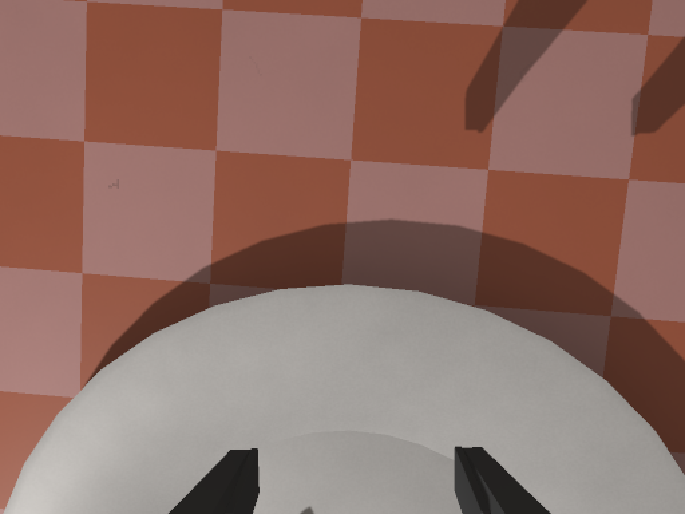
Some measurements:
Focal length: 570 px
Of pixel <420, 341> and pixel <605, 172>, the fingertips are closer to pixel <420, 341>.
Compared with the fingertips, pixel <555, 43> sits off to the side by 0.06 m to the right.
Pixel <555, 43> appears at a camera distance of 0.17 m.
